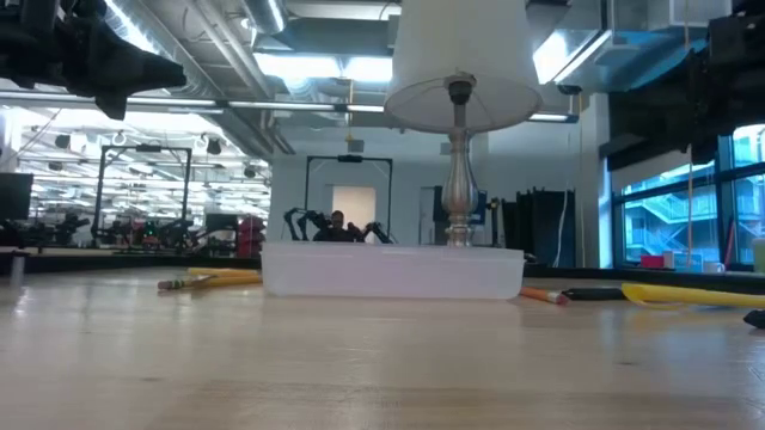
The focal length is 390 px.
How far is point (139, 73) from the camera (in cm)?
38.1
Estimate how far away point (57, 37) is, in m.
0.302
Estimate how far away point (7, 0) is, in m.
0.373
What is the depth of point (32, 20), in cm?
29.6
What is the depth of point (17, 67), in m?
0.356
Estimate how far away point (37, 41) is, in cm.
30.2
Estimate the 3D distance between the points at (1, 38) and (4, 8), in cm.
3.0
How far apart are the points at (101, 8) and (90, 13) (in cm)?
1.7
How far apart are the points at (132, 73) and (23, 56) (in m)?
0.086
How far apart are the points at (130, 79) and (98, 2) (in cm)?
10.4
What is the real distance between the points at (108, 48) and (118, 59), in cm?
1.3
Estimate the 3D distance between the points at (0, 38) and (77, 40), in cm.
6.5
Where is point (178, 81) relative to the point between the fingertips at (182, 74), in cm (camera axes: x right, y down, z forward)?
-0.7, 0.6, 0.5
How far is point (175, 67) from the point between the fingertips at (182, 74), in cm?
1.4
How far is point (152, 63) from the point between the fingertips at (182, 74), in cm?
3.1
